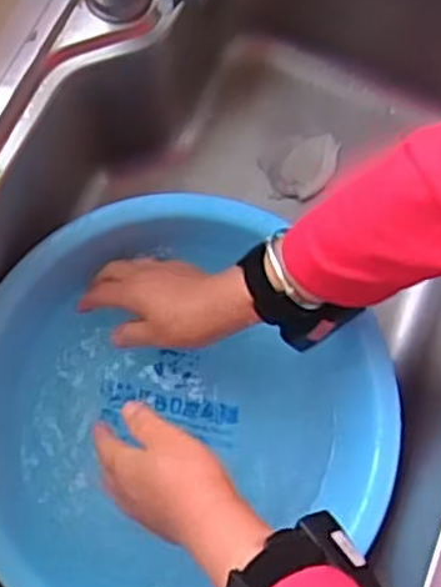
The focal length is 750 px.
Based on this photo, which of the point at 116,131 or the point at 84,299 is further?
the point at 116,131

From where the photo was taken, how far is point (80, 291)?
65.7 centimetres

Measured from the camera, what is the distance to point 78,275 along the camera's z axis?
64.9 cm

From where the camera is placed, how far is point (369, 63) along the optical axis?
2.361 ft

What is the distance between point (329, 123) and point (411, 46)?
0.359 feet

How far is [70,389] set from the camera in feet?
2.171

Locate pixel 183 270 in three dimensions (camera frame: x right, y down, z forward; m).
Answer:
(-0.031, -0.020, 0.612)

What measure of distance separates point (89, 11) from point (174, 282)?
0.725 feet

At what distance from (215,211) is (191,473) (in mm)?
235

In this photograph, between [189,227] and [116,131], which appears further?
[116,131]

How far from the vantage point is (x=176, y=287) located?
0.581 metres

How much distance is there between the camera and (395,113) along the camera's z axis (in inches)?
28.68

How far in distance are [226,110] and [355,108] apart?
0.427 feet

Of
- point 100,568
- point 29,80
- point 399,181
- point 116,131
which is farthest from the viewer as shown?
point 116,131

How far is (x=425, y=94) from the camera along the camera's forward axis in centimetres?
71.9

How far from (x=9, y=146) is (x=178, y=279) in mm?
162

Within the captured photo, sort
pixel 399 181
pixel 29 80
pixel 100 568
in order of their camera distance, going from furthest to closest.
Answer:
1. pixel 100 568
2. pixel 29 80
3. pixel 399 181

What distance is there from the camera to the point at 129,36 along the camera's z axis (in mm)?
561

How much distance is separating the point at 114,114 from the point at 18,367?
246 millimetres

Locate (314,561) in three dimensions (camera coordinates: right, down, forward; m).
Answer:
(0.051, 0.144, 0.443)

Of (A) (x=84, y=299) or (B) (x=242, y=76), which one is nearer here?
(A) (x=84, y=299)

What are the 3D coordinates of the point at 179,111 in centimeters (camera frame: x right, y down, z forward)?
(-4.3, -18.7, 75.1)

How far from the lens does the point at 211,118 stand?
0.749m
